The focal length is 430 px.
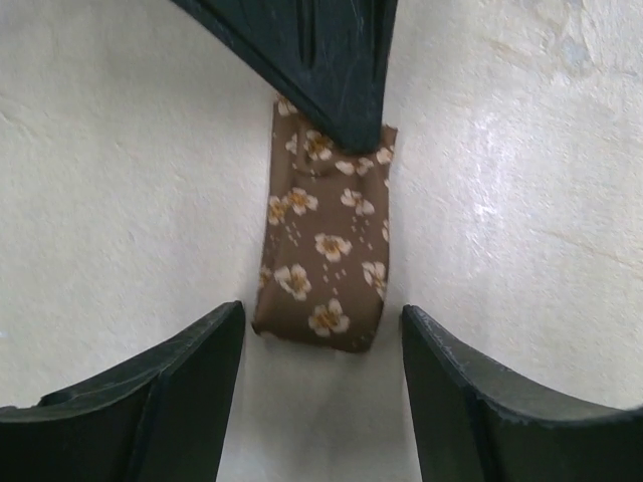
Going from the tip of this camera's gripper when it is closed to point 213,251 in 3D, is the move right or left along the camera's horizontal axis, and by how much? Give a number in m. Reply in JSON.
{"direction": "left", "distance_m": 0.039}

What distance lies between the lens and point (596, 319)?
0.155 meters

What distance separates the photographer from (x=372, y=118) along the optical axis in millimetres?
136

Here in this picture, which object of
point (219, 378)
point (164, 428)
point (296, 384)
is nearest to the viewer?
point (164, 428)

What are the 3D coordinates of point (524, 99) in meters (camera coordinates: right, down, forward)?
(0.076, -0.053, 0.159)

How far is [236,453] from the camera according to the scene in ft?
0.502

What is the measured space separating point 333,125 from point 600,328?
12.3 cm

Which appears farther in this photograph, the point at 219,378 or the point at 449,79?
the point at 449,79

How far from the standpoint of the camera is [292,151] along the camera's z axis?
0.490ft

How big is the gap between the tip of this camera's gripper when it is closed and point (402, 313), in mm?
30

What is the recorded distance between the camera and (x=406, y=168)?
0.157 meters

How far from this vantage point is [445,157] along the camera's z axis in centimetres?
15.8

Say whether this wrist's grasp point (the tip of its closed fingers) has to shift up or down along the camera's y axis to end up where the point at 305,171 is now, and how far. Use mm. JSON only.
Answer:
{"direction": "up", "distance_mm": 48}

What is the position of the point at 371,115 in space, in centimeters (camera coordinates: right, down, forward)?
(1.6, -3.9, 13.5)

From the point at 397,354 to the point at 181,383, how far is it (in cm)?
8.5

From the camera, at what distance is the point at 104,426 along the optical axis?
63 mm

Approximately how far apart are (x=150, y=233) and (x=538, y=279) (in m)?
0.142

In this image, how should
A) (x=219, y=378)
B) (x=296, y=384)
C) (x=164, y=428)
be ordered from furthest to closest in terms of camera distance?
(x=296, y=384) > (x=219, y=378) > (x=164, y=428)

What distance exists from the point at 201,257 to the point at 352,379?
0.226 feet

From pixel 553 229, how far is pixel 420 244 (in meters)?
0.050

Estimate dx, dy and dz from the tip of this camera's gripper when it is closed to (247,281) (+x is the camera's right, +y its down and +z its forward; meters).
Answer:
(-0.026, -0.011, 0.007)

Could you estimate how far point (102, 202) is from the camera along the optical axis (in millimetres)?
158

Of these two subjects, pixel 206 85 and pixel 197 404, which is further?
pixel 206 85

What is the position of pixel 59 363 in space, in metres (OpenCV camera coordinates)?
(-0.091, 0.043, 0.155)

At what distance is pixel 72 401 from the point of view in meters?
0.072

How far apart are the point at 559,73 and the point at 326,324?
128 mm
